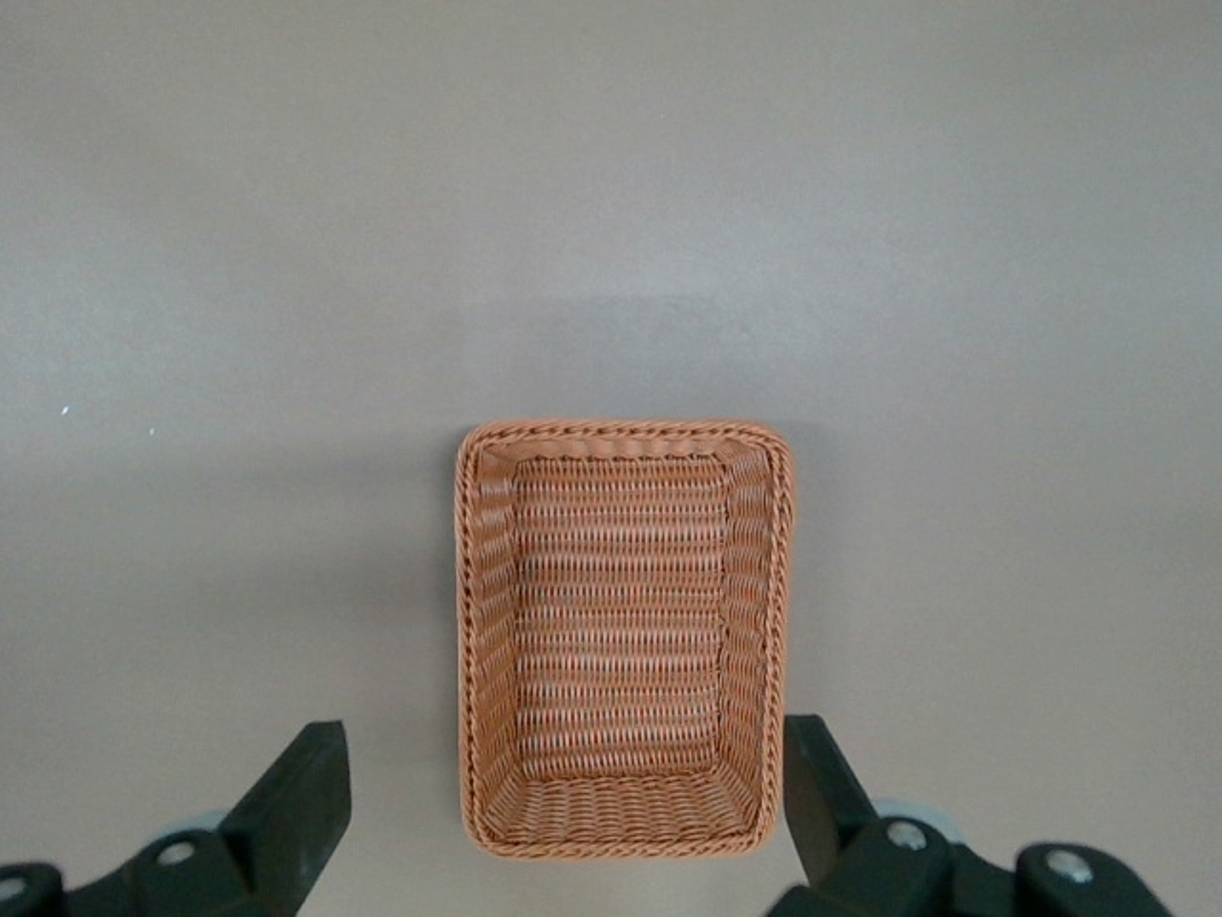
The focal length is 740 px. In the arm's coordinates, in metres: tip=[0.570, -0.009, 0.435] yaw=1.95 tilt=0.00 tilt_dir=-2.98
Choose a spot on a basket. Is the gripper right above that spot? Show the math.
Basket: pixel (625, 545)
Going straight down, the gripper lands at: (596, 476)
Offset right in the picture ≈ 0.021 m
Offset up in the picture ≈ -0.056 m
Picture right, in the arm's axes = (cos(yaw), sin(yaw)) = (cos(1.95), sin(1.95)) = (-0.370, 0.929)
Picture up, in the arm's axes = (-sin(yaw), cos(yaw)) = (-0.929, -0.370)
Move = offset right × picture right + offset up × picture up = 0.021 × (-0.370, 0.929) + (-0.056) × (-0.929, -0.370) = (0.044, 0.040) m
Target = tip + move = (0.570, -0.009) + (0.044, 0.040) = (0.614, 0.031) m
Length of the move = √(0.044² + 0.040²) = 0.059 m
Lined up (within 0.02 m)? 0.059 ≥ 0.02, so no
